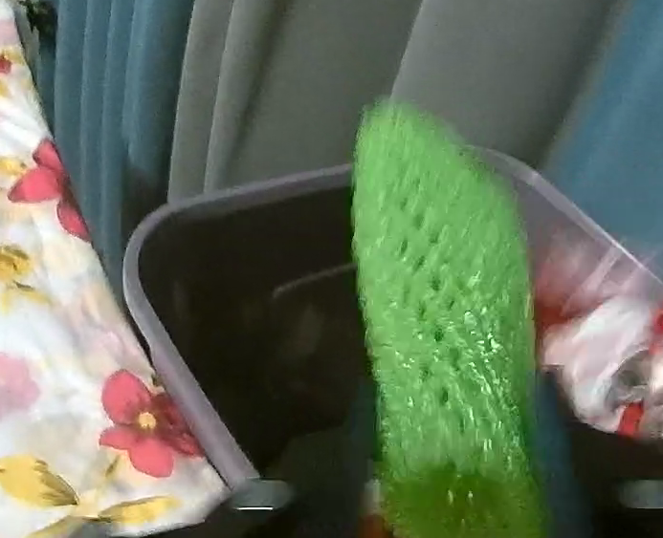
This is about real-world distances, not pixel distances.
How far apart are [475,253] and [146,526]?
13.5 cm

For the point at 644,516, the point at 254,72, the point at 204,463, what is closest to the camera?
the point at 644,516

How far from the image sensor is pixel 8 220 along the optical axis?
247 mm

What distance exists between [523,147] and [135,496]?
0.28 metres

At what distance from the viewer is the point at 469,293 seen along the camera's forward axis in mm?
121

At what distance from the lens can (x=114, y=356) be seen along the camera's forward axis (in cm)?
21.3

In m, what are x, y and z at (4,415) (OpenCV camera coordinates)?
(-0.121, 0.052, 0.182)

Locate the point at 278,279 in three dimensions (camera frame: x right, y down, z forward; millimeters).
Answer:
(-25, 5, 278)

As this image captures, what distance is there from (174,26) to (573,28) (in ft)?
1.05

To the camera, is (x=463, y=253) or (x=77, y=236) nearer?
(x=463, y=253)

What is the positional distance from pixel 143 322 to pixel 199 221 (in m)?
0.06

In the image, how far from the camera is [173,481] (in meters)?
0.18

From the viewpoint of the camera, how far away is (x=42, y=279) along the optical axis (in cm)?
22.9

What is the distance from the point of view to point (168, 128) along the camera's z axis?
0.52 meters

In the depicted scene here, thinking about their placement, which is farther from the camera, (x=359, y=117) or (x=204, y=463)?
(x=359, y=117)

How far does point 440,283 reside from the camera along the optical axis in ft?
0.40

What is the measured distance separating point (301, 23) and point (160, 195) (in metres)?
0.28

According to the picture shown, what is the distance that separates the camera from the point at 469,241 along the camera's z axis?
126mm

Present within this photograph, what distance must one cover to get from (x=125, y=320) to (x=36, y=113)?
167 millimetres

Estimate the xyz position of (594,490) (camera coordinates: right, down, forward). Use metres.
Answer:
(0.038, 0.034, 0.077)

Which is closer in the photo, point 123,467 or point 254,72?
point 123,467

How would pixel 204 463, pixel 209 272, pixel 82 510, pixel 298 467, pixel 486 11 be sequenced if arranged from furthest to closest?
pixel 486 11, pixel 209 272, pixel 204 463, pixel 82 510, pixel 298 467

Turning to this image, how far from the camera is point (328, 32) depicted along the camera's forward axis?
14.18 inches
